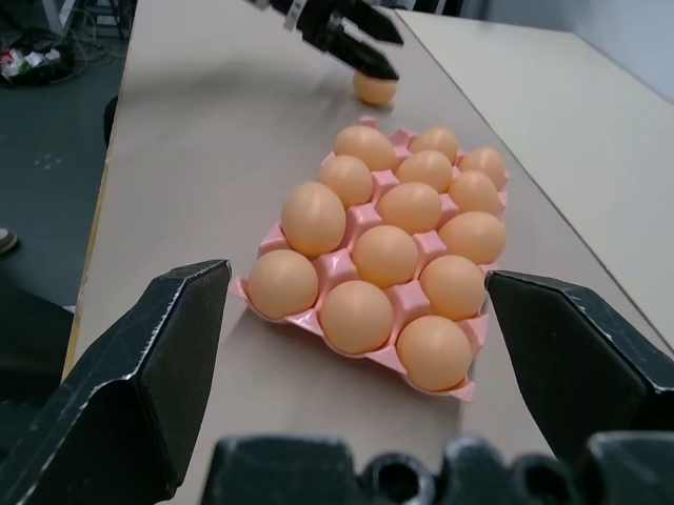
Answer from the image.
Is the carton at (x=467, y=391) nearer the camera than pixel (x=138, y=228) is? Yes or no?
yes
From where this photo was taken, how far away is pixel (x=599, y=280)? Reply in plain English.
Relative to the camera, pixel (x=599, y=280) sits at a depth of 32.7 cm.
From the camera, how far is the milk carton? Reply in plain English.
I can't answer that: there isn't a milk carton in the photo.
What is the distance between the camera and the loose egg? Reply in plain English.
Seen from the camera, the loose egg lies at a depth of 42.9 cm.
